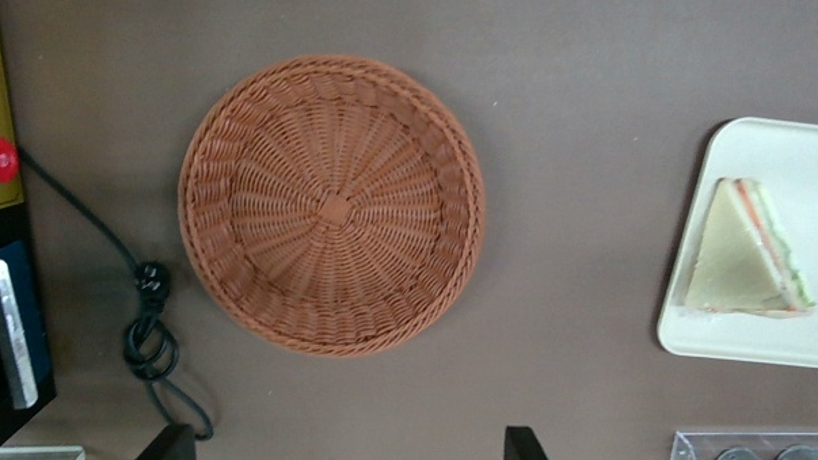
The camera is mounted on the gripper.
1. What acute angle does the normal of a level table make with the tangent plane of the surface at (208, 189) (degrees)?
Around 31 deg
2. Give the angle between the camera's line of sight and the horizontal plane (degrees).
Around 76 deg
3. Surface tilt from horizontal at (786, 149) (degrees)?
Around 1 deg
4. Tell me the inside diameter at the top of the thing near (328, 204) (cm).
Around 27.5 centimetres
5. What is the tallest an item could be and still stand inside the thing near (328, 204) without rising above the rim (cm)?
Around 4.4 centimetres
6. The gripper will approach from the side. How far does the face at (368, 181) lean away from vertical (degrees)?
Around 87 deg
